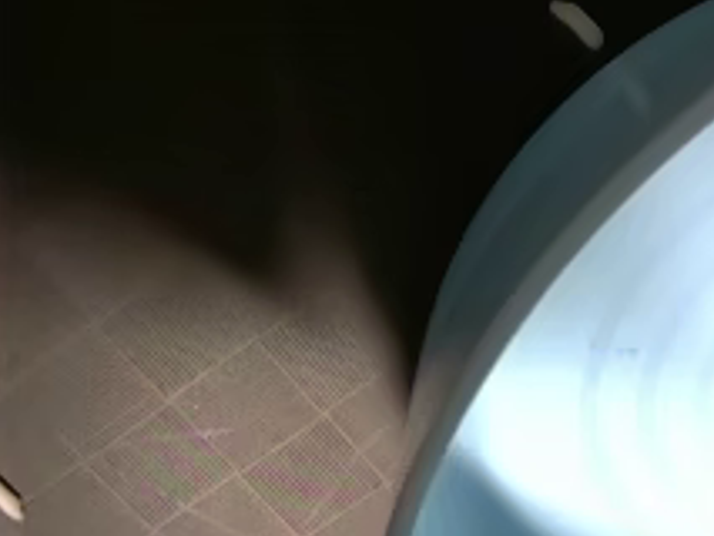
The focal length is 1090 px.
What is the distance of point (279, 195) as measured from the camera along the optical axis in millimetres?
115

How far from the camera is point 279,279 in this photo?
0.390 feet

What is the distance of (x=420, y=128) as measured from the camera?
11.4 cm

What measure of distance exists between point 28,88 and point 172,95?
0.046ft

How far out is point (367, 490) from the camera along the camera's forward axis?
0.131 m

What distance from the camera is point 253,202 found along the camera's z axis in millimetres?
115

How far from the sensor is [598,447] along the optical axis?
129mm

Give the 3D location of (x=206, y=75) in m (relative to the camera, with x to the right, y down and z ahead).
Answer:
(-0.015, -0.019, 0.110)

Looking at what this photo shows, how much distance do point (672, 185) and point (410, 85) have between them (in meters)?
0.030

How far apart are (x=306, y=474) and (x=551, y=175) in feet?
0.150

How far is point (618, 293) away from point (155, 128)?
2.10 inches

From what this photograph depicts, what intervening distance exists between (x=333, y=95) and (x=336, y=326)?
0.026 metres

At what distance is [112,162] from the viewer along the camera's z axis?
112 millimetres

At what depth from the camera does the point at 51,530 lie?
12.8 cm

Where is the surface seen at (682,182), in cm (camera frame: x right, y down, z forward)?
(3.5, -0.9, 11.7)

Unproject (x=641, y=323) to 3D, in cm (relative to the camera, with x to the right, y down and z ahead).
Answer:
(3.2, 0.6, 12.3)

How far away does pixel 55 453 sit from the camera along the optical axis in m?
0.124

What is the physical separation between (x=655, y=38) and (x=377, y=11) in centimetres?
2.9
